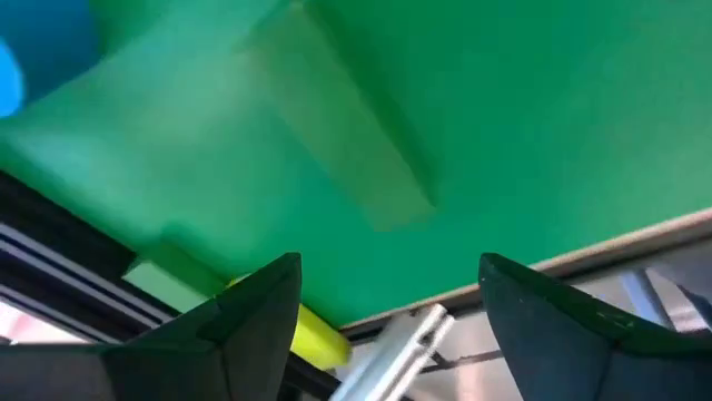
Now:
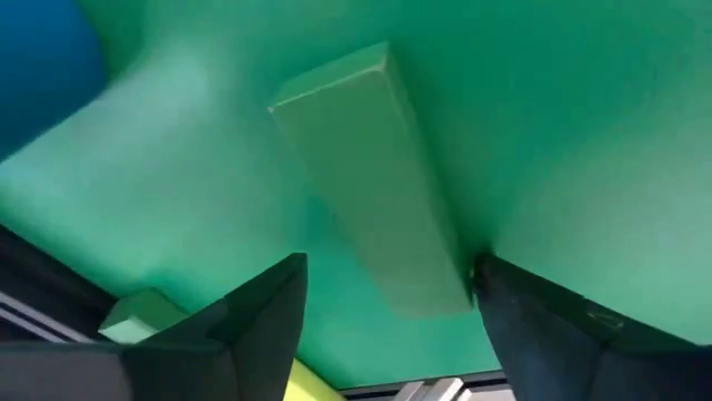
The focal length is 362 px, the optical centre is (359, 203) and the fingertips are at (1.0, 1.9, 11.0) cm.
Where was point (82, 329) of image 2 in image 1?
[106, 275]
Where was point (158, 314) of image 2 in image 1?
[172, 261]
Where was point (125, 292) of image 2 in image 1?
[142, 248]
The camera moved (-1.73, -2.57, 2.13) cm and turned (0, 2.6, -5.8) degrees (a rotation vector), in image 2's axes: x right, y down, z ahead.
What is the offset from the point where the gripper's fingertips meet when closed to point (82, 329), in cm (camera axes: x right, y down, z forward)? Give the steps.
Same point in image 1: (106, 275)
Lens distortion: small
Corrected for the turn = (106, 275) rotated by (0, -2.6, 5.8) degrees = (74, 250)
Parallax in y = 250 − 329 = -79 px
Pixels from centre = 250 − 203 = 47 px
Depth = (focal length × move down − pixels from centre × move ahead) / parallax = (362 × (-2.57) − 47 × 2.13) / (-79) = (-930.34 − 100.11) / (-79) = -1030.45 / (-79) = 13.0 cm
Right of the camera ≈ -10.1 cm
Down from the camera ≈ 4.6 cm
Offset = (right, down, depth) − fingertips = (-10.1, 4.6, 13.0) − (1.0, 1.9, 11.0) = (-11.1, 2.7, 2.0) cm
Would closing now pinch that exact spot? no
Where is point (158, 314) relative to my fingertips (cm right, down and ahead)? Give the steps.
Same point in image 1: (172, 261)
Lens distortion: small
Corrected for the turn = (172, 261) rotated by (0, -2.6, 5.8) degrees = (146, 242)
Parallax in y = 242 − 314 = -72 px
Pixels from centre = 242 − 203 = 39 px
Depth = (focal length × move down − pixels from centre × move ahead) / parallax = (362 × (-2.57) − 39 × 2.13) / (-72) = (-930.34 − 83.07) / (-72) = -1013.41 / (-72) = 14.1 cm
Right of the camera = (x − centre x) × depth / focal length = (158 − 359) × 14.1 / 362 = -7.8 cm
Down from the camera = (y − centre y) × depth / focal length = (314 − 203) × 14.1 / 362 = 4.3 cm
Offset = (right, down, depth) − fingertips = (-7.8, 4.3, 14.1) − (1.0, 1.9, 11.0) = (-8.8, 2.4, 3.1) cm
Would closing now pinch that exact spot? no
